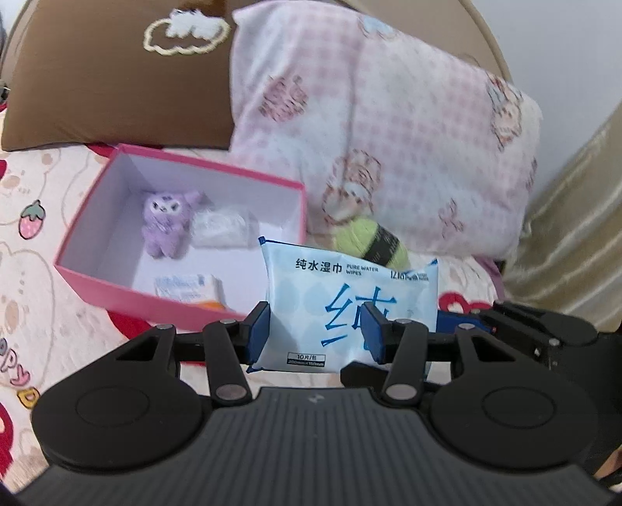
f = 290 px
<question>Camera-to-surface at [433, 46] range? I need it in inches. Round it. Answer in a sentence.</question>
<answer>The camera is 17 inches from the surface at [433, 46].</answer>
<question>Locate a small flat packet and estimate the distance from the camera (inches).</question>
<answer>[191, 290], 14 inches</answer>
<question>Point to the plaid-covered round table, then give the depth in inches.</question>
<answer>I don't see the plaid-covered round table anywhere in the frame.</answer>
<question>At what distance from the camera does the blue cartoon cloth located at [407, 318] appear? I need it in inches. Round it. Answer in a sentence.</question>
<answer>This image doesn't seem to have a blue cartoon cloth in it.</answer>
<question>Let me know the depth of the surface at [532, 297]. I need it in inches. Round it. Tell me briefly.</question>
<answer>About 30 inches from the camera.</answer>
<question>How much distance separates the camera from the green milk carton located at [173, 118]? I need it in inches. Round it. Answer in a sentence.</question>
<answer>No green milk carton in view, so I can't say.</answer>
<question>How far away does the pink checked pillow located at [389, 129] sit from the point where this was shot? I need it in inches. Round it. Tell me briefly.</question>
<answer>17 inches, roughly.</answer>
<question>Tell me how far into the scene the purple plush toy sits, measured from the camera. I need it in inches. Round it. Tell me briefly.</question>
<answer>Maybe 15 inches.</answer>
